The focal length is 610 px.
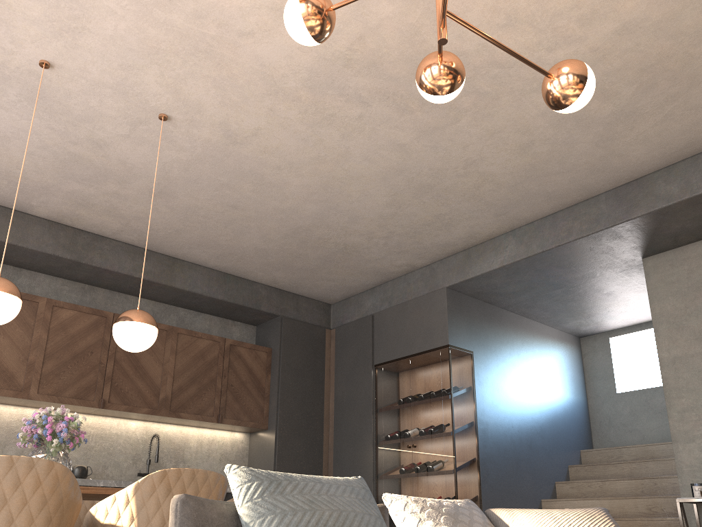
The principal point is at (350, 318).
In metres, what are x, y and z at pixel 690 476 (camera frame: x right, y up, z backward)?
(2.48, -1.15, -4.43)

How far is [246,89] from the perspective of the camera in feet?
11.8

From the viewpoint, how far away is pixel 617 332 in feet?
22.5

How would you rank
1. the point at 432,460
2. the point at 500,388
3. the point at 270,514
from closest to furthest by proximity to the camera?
1. the point at 270,514
2. the point at 432,460
3. the point at 500,388

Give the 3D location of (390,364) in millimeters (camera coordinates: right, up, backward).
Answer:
(395, -450, -6068)

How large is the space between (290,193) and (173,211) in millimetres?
1034

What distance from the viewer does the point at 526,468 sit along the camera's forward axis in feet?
19.1

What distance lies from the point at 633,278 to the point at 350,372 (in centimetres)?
290

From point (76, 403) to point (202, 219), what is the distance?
6.11 feet

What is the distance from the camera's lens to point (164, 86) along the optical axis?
3.56m

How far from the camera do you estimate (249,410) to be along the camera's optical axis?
6.13m

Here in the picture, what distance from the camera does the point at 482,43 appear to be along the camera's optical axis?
3232 millimetres

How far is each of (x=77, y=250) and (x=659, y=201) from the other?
465cm

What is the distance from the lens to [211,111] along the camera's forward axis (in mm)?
3777

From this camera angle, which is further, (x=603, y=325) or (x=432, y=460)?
(x=603, y=325)

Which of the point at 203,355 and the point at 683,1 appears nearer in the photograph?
the point at 683,1

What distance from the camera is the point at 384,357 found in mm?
6130

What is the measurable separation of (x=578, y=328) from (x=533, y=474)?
187 cm

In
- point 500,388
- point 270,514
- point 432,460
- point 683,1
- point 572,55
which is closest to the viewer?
point 270,514

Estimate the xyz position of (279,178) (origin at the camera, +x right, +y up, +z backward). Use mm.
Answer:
(-531, 1045, -4491)

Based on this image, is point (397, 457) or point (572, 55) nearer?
point (572, 55)

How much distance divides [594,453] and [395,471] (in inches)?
90.5

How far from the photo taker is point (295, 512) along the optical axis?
65.7 inches
